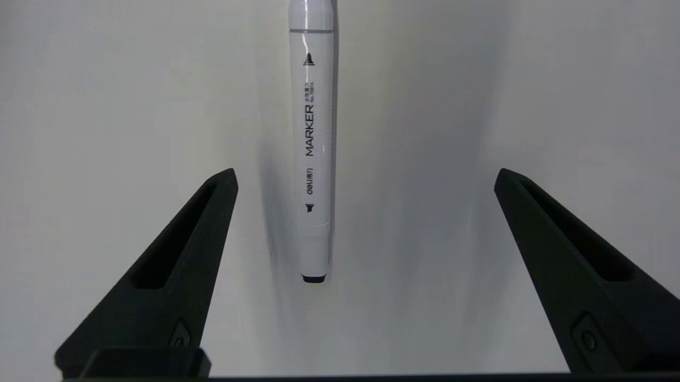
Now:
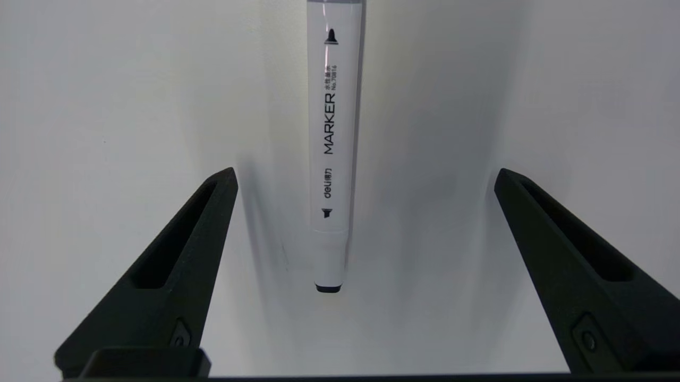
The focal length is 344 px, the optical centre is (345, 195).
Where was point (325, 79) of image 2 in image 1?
[305, 93]
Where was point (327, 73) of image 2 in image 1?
[306, 88]
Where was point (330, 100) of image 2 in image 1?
[309, 110]
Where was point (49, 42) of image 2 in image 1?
[77, 66]
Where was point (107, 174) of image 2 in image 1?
[119, 178]
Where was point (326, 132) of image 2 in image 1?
[307, 137]
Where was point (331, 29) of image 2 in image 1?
[309, 53]
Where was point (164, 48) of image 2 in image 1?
[173, 69]
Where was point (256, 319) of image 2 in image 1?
[249, 313]
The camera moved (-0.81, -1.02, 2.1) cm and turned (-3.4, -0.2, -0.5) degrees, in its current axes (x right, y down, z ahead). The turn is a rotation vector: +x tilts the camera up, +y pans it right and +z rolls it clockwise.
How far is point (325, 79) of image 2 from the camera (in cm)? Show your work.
Match in image 1: (305, 93)
Lens distortion: small
Corrected for the turn = (305, 93) rotated by (3.4, 0.2, 0.5) degrees = (306, 70)
Parallax in x = 306 - 325 = -19 px
Pixels from centre = 306 - 345 = -39 px
Depth = (focal length × move right - pixels from centre × move ahead) / parallax = (344 × (-0.81) - (-39) × 2.1) / (-19) = (-278.64 - (-81.9)) / (-19) = -196.74 / (-19) = 10.4 cm
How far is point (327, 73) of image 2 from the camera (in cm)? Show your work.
Match in image 1: (306, 88)
Lens distortion: small
Corrected for the turn = (306, 88) rotated by (3.4, 0.2, 0.5) degrees = (307, 65)
Parallax in x = 307 - 327 = -20 px
Pixels from centre = 307 - 345 = -38 px
Depth = (focal length × move right - pixels from centre × move ahead) / parallax = (344 × (-0.81) - (-38) × 2.1) / (-20) = (-278.64 - (-79.8)) / (-20) = -198.84 / (-20) = 9.9 cm
